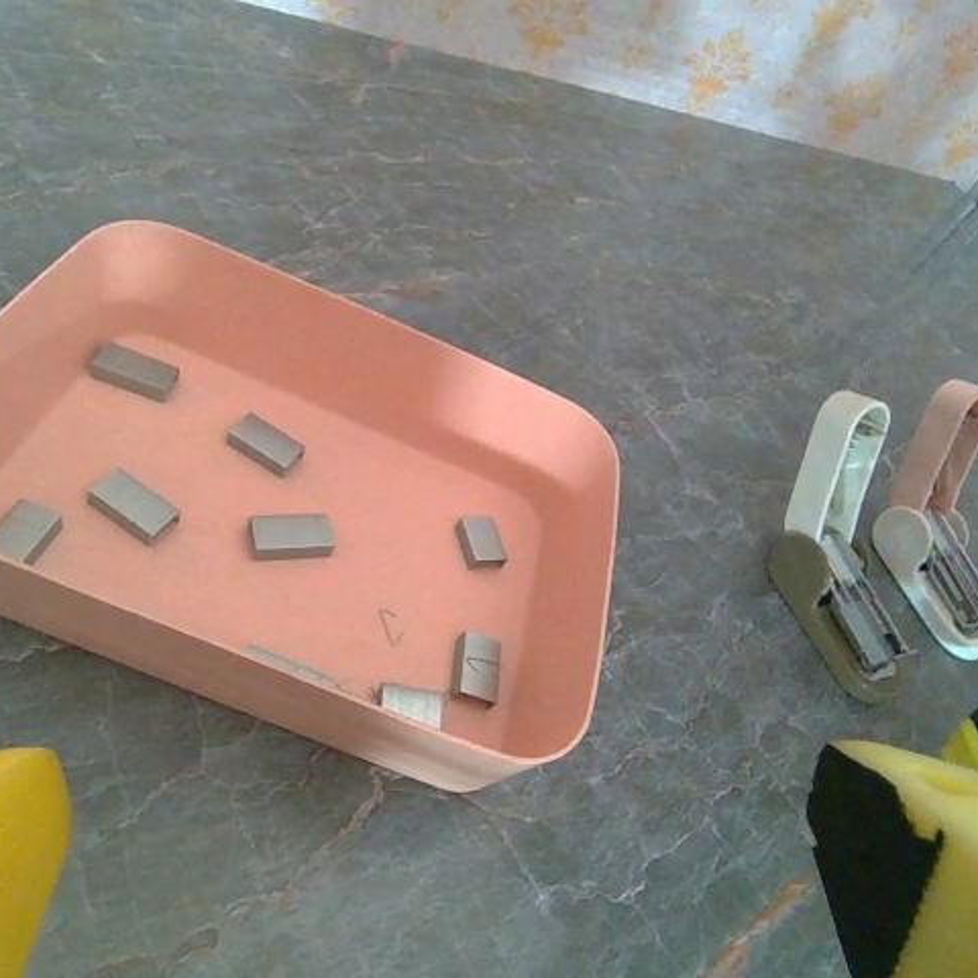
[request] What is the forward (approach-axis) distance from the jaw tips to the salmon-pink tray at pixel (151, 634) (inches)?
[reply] About 3.1 inches.
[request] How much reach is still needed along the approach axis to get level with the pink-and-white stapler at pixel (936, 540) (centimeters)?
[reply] Something like 22.3 centimeters.
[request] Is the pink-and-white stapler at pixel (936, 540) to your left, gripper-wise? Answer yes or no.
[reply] No
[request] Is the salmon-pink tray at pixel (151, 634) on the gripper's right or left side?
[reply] left
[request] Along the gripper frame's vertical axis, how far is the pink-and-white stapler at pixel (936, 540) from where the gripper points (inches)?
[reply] The gripper should go 3.6 inches down.
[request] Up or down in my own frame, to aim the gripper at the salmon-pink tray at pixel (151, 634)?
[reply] You'd move down.
